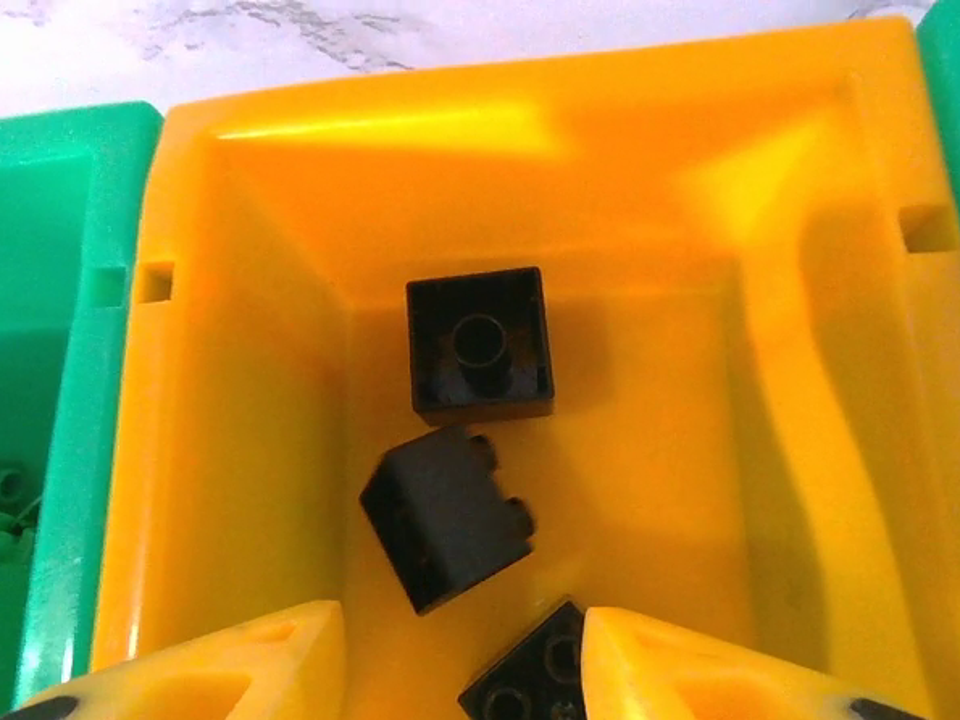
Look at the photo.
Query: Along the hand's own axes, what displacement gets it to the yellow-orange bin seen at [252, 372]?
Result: left by 1.5 inches, then up by 1.1 inches, then forward by 1.4 inches
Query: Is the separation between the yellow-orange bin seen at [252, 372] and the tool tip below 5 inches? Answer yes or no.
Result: yes
